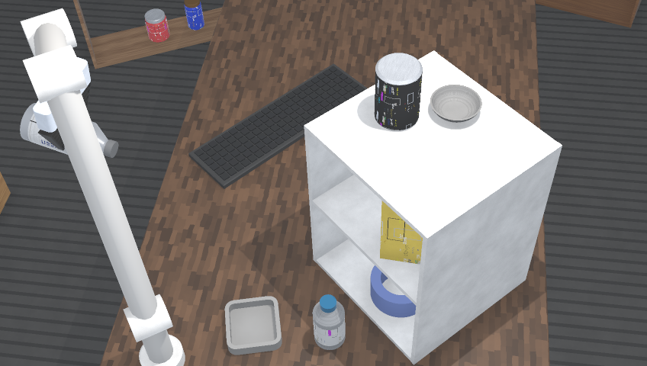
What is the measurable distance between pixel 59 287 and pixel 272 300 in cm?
104.1

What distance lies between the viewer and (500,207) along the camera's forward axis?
1336 millimetres

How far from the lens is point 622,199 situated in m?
2.544

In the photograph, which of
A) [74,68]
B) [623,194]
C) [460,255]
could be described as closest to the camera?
[74,68]

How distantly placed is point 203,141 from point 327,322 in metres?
0.609

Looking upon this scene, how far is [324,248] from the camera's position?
166.7 centimetres

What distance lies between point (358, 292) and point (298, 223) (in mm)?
215

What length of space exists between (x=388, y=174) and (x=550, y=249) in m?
1.266

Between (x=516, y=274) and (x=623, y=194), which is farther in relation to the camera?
(x=623, y=194)

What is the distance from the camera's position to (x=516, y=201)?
53.75 inches

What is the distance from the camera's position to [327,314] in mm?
1481

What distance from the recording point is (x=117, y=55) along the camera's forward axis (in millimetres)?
3031

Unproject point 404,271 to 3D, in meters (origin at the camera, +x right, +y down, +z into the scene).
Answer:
(0.138, 0.151, 1.421)

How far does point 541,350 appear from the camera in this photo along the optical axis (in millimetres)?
1537

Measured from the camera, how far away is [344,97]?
1962 mm

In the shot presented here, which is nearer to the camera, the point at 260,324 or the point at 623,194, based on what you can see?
the point at 260,324

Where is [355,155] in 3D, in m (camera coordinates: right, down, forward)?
(0.052, -0.043, 1.342)
